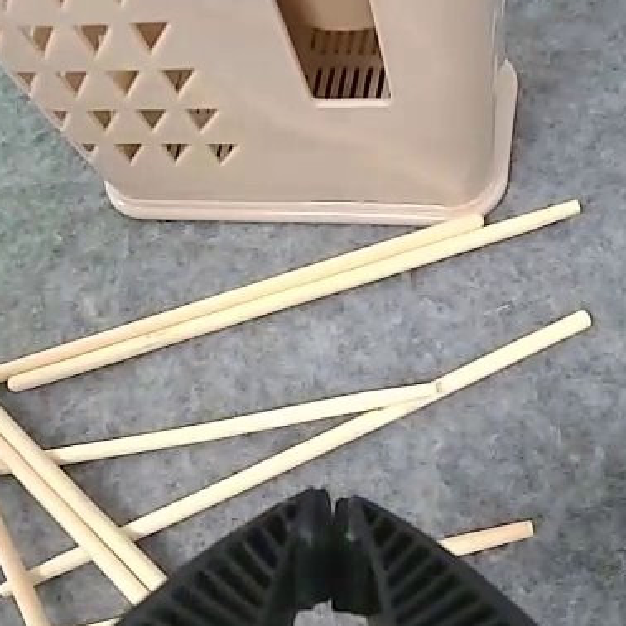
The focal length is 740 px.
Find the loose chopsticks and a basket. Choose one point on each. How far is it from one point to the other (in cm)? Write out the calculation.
Loose chopsticks: pixel (245, 426), depth: about 23.0 cm
Basket: pixel (262, 128), depth: about 21.2 cm
Gap across the image: about 8.6 cm
Depth gap = 23.0 - 21.2 = 1.8 cm
Total distance = sqrt(gap across the image^2 + depth gap^2) = sqrt(8.6^2 + 1.8^2) = 8.8 cm
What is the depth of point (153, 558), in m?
0.22
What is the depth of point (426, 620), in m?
0.10
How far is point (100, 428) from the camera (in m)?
0.24
